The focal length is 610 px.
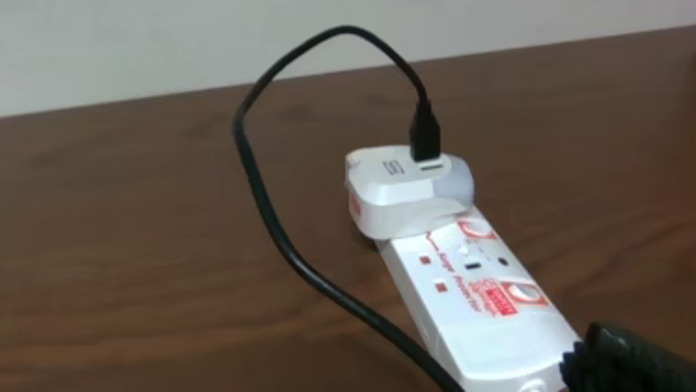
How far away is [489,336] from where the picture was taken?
0.960 ft

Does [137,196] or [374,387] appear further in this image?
[137,196]

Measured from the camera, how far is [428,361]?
0.947ft

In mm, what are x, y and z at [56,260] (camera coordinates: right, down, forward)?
(-189, 42, 372)

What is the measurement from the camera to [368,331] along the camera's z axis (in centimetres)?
32.7

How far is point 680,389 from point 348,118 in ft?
1.505

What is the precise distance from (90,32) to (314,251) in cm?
32.9

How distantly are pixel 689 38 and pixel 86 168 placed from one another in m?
0.596

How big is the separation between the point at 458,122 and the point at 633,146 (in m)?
0.127

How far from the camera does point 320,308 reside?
0.339 meters

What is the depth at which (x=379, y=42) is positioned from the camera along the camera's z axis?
0.557m

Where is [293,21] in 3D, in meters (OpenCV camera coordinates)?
(-0.054, -0.170, 0.584)

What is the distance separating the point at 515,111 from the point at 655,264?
0.198m

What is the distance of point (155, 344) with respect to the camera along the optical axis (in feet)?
1.040

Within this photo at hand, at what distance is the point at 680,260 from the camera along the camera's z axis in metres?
0.373

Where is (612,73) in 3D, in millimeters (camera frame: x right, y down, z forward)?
(239, -113, 591)

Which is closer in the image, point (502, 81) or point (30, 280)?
point (30, 280)

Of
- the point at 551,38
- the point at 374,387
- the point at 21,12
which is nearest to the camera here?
the point at 374,387

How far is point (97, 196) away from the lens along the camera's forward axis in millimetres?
434

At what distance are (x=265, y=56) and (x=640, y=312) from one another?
39.8 cm

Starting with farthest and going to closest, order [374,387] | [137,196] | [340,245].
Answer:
1. [137,196]
2. [340,245]
3. [374,387]

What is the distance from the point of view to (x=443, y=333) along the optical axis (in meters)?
0.300

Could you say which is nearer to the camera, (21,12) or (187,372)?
(187,372)
